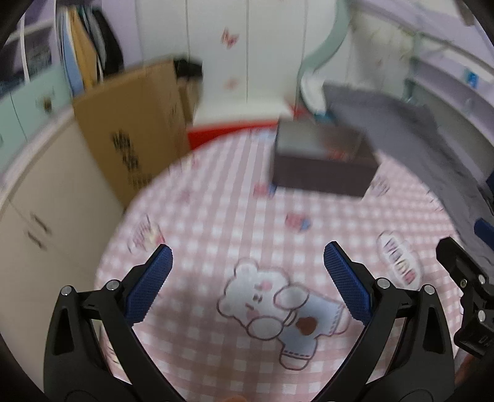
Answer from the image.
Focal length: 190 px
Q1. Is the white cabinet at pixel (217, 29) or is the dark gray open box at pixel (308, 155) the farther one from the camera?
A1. The white cabinet is deeper.

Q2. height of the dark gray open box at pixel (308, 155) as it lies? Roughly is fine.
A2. It stands 7 cm high.

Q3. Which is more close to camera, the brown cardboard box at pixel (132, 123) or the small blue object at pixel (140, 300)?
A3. The small blue object, by the look of it.

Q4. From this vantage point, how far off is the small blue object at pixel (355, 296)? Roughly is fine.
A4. It's 7 cm away.

